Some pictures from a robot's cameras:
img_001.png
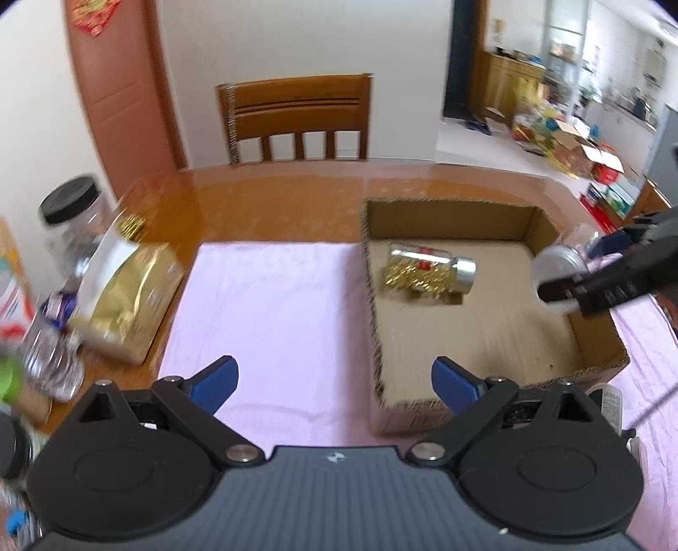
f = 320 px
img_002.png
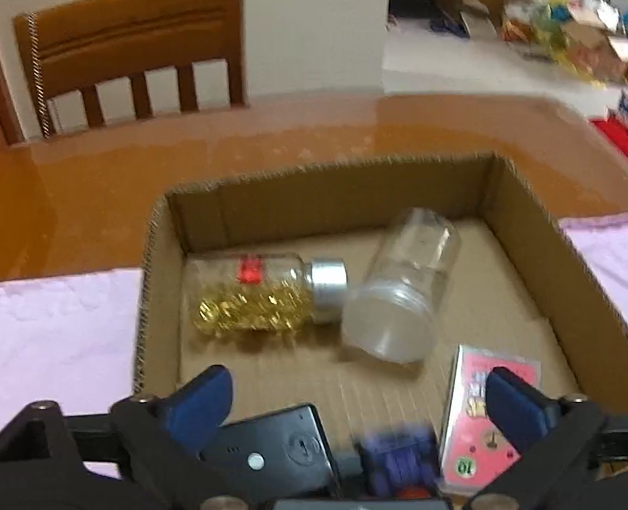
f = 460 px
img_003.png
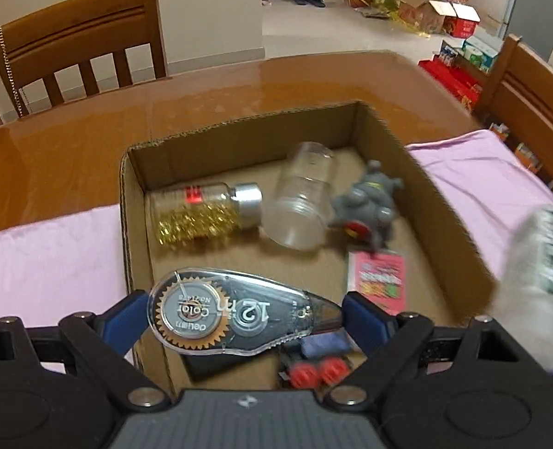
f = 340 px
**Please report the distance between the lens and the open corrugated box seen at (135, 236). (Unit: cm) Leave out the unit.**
25.4

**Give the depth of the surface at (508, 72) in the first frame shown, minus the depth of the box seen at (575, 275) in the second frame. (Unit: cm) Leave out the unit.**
231.1

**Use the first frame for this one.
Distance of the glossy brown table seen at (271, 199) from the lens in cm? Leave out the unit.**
48.2

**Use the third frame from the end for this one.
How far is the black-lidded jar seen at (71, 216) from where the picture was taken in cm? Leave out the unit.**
26.5

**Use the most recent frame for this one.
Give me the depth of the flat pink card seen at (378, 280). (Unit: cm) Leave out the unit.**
26.8

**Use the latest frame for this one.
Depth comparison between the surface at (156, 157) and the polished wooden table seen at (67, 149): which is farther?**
polished wooden table seen at (67, 149)

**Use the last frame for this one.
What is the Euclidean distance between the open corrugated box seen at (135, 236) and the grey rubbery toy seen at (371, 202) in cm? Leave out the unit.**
19.1

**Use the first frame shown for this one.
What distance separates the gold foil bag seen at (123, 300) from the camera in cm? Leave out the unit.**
27.1

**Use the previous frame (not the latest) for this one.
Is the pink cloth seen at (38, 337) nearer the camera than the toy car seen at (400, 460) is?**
No.

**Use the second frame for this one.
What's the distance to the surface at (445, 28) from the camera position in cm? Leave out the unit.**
302.8

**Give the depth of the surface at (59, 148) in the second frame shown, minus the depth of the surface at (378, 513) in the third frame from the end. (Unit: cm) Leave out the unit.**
44.2

